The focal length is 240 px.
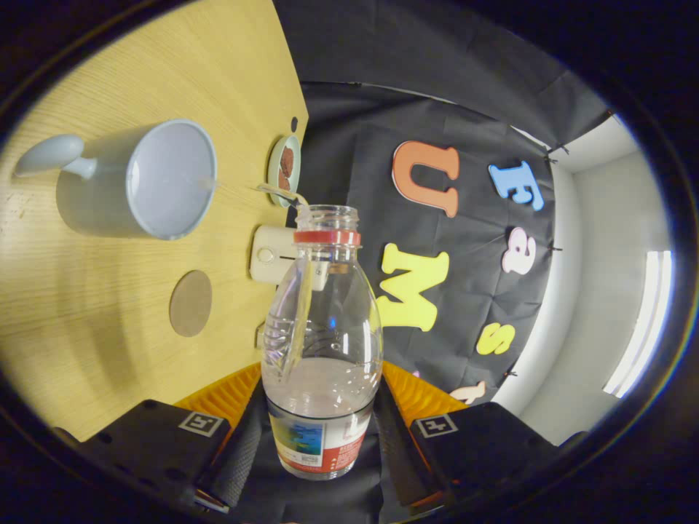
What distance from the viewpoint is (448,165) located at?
2.802 feet

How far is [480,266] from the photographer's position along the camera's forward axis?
36.80 inches

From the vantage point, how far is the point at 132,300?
18.0cm

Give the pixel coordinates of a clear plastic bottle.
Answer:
[321, 342]

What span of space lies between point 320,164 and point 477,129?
76.0 cm

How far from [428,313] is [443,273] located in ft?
0.634

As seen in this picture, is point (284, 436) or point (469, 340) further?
point (469, 340)

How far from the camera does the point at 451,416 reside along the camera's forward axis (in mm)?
69

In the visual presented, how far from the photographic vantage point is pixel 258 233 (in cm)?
48.7

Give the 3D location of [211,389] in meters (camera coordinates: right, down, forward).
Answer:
(-0.068, 0.074, 0.089)

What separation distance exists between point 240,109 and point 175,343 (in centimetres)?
47.5

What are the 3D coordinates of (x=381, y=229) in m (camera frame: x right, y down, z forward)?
(0.118, -0.133, 0.845)

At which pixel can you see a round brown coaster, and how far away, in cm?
(190, 303), 29.9 cm

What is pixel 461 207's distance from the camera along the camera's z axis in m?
0.888

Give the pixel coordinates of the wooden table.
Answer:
[68, 312]

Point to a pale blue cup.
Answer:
(140, 181)

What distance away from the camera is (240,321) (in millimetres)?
494

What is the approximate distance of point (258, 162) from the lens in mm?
461

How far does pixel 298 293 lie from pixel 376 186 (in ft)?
2.636

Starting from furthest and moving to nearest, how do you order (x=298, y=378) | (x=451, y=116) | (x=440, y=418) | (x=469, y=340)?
(x=469, y=340)
(x=451, y=116)
(x=298, y=378)
(x=440, y=418)

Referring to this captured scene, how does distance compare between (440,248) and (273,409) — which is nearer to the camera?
(273,409)
